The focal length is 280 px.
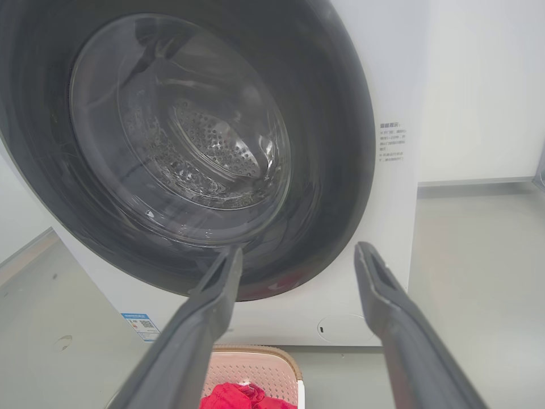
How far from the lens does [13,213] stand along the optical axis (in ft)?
3.280

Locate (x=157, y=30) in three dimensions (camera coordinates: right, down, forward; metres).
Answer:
(-0.120, -0.182, 0.314)

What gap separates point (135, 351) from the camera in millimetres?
643

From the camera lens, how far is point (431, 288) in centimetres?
61.5

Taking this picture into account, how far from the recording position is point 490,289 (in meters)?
0.549

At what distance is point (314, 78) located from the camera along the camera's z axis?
27.0 centimetres

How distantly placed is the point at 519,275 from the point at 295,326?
0.498 meters

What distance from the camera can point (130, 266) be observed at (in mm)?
447

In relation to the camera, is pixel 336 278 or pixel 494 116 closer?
pixel 336 278

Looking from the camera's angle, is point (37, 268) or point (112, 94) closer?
point (112, 94)

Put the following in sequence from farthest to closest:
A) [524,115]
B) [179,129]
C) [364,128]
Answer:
[524,115] > [179,129] > [364,128]

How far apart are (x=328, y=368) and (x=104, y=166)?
1.728ft

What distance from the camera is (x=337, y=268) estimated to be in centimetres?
43.4

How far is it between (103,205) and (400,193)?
42.1 centimetres

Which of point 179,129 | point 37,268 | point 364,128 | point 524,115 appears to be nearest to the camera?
point 364,128

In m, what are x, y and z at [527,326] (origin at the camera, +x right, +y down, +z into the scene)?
(0.471, 0.225, 0.453)

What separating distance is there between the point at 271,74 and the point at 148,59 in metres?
0.159

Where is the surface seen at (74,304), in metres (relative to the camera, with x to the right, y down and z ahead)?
(-0.569, 0.288, 0.813)

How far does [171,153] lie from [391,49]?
32.6 cm

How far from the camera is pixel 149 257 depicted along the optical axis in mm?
461

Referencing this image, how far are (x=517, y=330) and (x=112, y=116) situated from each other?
2.468 feet

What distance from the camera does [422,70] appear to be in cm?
27.4
